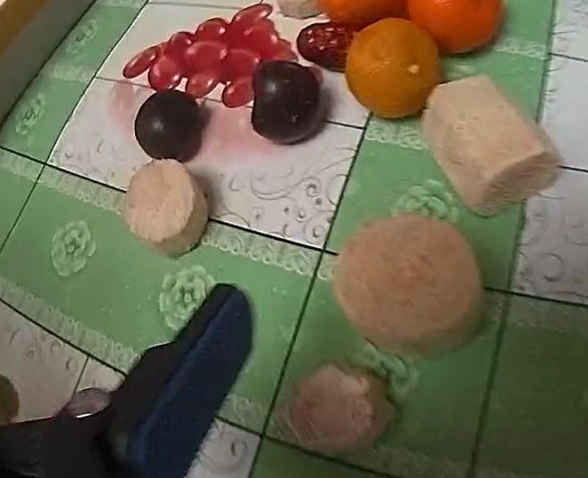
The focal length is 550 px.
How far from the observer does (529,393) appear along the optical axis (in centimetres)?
13.6

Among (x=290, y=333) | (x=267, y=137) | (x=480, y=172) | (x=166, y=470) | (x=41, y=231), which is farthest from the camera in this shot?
(x=41, y=231)

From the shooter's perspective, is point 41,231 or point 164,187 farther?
point 41,231

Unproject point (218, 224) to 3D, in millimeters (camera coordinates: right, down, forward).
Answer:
(-26, -4, 186)

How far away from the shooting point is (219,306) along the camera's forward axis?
10.5 centimetres

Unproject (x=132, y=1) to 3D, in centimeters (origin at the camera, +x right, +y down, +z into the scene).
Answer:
(-8.9, -11.5, 25.5)

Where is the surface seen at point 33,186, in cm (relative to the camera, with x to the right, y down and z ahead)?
(-11.5, -1.7, 21.9)

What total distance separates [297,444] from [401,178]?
0.090 m

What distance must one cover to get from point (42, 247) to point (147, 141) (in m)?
0.063

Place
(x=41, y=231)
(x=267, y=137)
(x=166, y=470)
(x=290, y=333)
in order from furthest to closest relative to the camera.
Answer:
(x=41, y=231) > (x=267, y=137) > (x=290, y=333) > (x=166, y=470)

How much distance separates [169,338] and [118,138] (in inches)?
3.48

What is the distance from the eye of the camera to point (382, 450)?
0.464ft

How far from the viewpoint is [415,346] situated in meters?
0.133

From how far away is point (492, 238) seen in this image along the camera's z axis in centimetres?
15.7

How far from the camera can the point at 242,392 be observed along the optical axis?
0.523 ft

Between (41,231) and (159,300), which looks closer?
(159,300)

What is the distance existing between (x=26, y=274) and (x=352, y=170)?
0.135 m

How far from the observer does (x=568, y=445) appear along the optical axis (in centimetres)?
12.7

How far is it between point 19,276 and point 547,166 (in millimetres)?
197

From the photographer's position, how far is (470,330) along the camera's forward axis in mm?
143

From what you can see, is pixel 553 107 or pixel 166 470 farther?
pixel 553 107

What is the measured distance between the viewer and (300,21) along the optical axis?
21.5 cm
